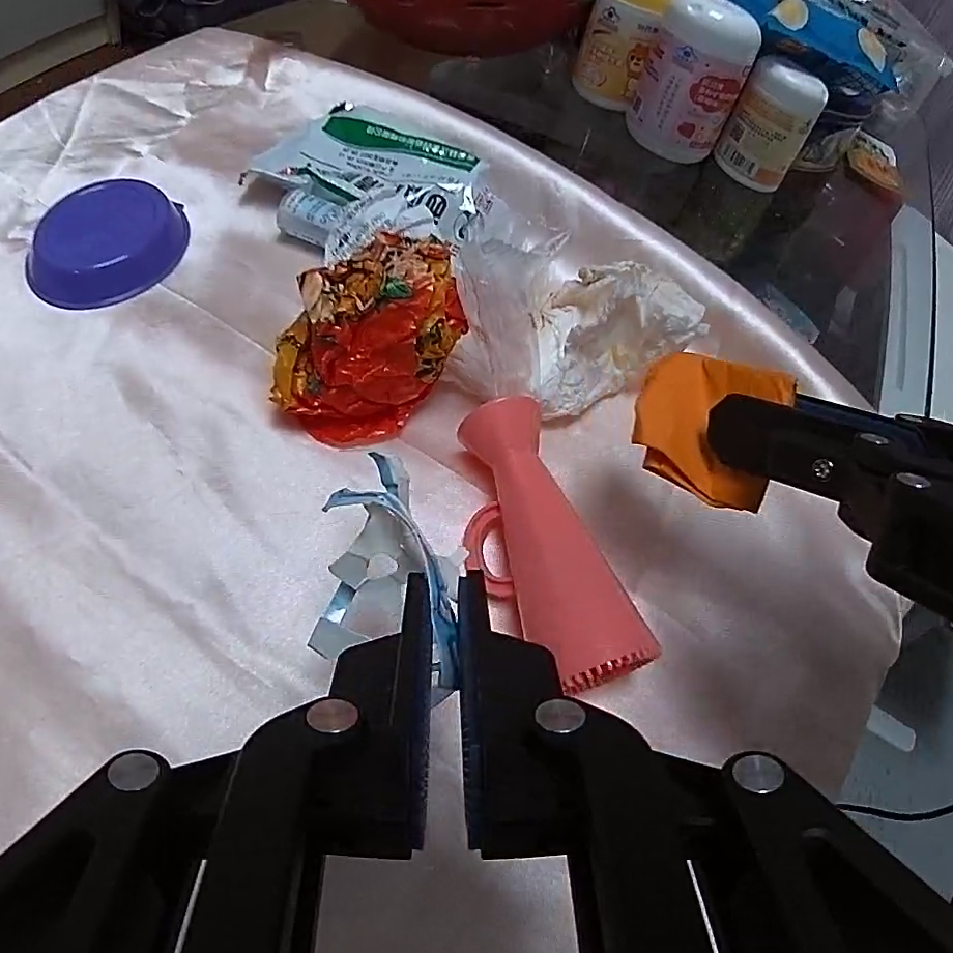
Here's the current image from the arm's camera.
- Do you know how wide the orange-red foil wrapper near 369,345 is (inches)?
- It's about 2.0 in across.
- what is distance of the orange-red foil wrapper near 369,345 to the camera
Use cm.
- About 19.3 cm.
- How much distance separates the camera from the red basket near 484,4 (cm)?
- 32.5 cm from the camera.
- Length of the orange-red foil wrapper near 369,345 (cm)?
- I'd guess 7.2 cm.
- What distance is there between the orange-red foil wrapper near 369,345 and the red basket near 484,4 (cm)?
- Around 27.0 cm.
